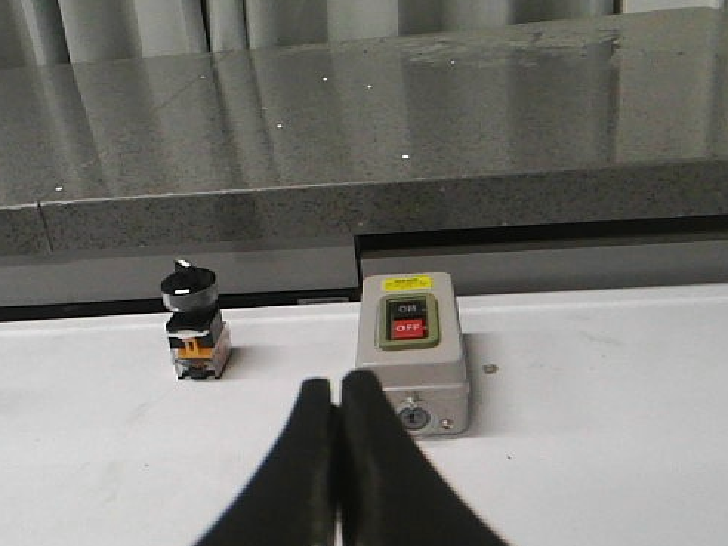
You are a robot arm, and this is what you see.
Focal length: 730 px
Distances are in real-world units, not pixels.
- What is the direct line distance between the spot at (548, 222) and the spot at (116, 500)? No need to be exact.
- Estimated: 32 centimeters.
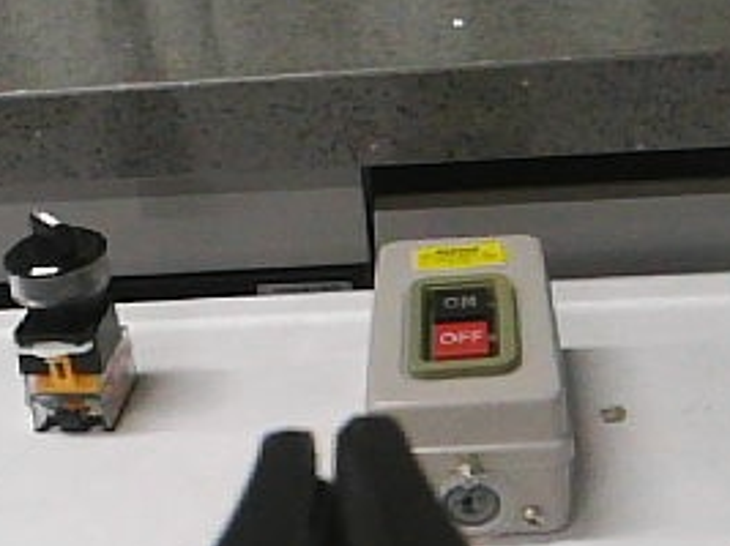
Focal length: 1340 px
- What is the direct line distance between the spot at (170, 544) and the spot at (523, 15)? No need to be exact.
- Estimated: 25 centimeters.
